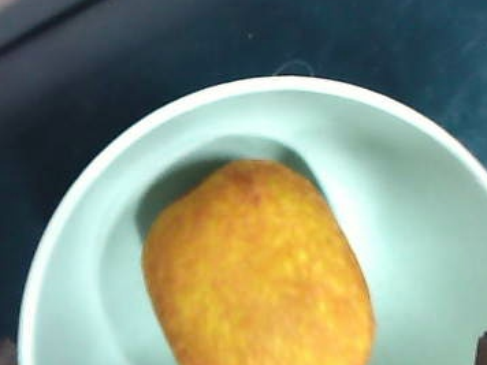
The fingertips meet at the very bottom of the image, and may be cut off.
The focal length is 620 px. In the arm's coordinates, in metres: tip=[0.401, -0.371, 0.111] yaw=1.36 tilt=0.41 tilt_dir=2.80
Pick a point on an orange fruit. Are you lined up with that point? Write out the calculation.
Orange fruit: pixel (256, 285)
Spot straight below the gripper: (246, 330)
Error right in the picture ≈ 0.002 m
Error up in the picture ≈ 0.011 m
Picture right, in the arm's axes = (cos(yaw), sin(yaw)) = (cos(1.36), sin(1.36)) = (0.209, 0.978)
Picture up, in the arm's axes = (-sin(yaw), cos(yaw)) = (-0.978, 0.209)
Move = error right * picture right + error up * picture up = 0.002 * (0.209, 0.978) + 0.011 * (-0.978, 0.209) = (-0.010, 0.004) m
New position = tip + move = (0.401, -0.371) + (-0.010, 0.004) = (0.391, -0.367) m
Length of the move = sqrt((-0.010)^2 + 0.004^2) = 0.011 m
Lined up (within 0.02 m)? 0.011 < 0.02, so yes
